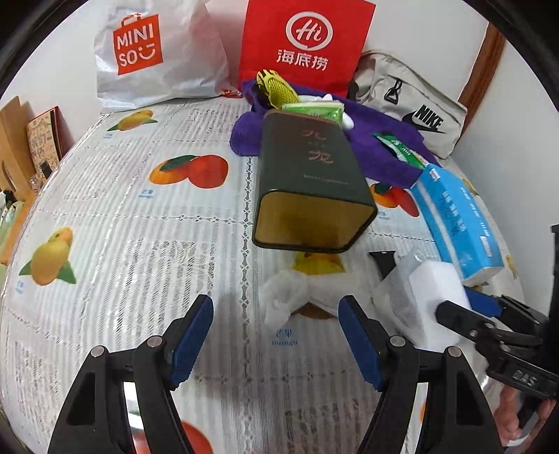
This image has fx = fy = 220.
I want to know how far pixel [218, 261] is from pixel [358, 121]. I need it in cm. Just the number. 37.9
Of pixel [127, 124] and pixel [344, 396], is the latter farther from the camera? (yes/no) No
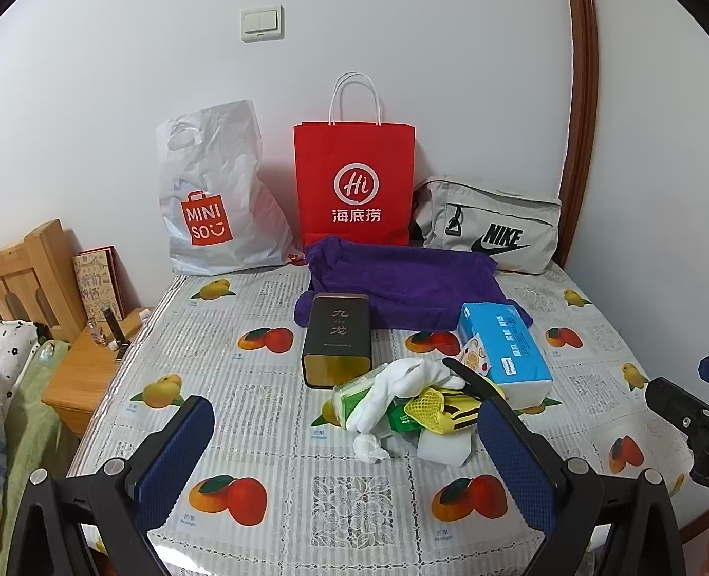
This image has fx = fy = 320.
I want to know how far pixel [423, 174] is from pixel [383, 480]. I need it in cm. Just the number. 64.8
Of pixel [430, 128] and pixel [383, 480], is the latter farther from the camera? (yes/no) No
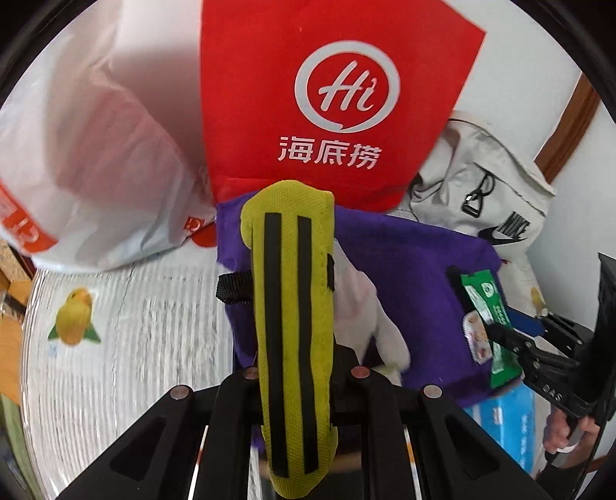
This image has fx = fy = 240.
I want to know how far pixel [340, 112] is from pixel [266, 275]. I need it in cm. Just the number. 16.3
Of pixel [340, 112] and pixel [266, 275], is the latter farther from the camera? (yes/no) No
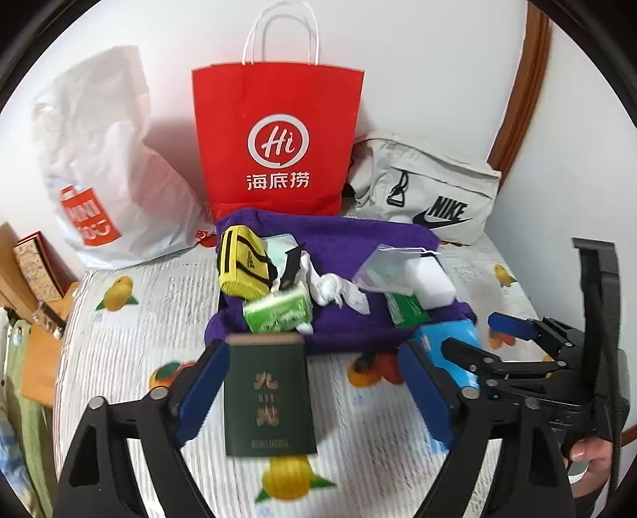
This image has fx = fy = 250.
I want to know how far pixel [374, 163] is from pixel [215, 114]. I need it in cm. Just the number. 26.0
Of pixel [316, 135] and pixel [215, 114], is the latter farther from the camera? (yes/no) No
